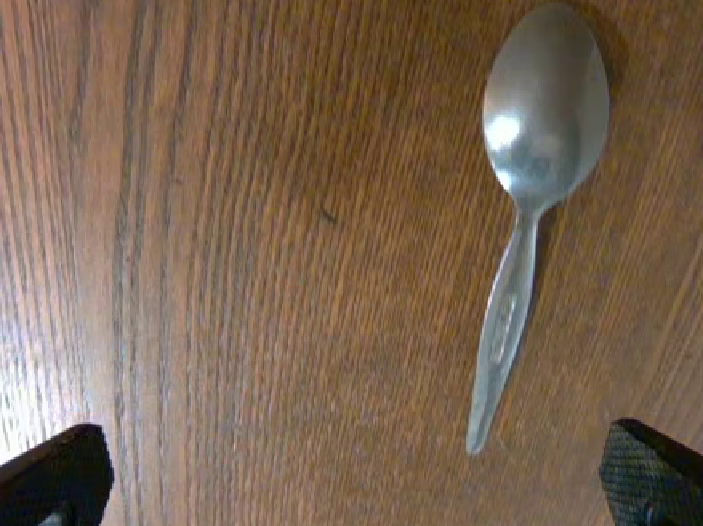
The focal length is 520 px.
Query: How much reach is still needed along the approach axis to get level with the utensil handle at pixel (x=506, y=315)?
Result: Estimated 5.8 cm.
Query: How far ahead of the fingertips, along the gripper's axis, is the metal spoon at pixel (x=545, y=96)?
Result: 5.5 cm from the fingertips.
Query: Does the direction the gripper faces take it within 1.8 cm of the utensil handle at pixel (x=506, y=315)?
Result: No
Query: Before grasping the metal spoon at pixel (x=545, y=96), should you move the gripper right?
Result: Yes
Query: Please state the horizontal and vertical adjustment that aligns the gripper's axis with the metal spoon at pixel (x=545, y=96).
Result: It's 4.4 cm right and 5.5 cm up.
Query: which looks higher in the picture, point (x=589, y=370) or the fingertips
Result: In the picture, point (x=589, y=370) appears higher than the fingertips.
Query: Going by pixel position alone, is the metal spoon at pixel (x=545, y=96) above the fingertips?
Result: Yes.
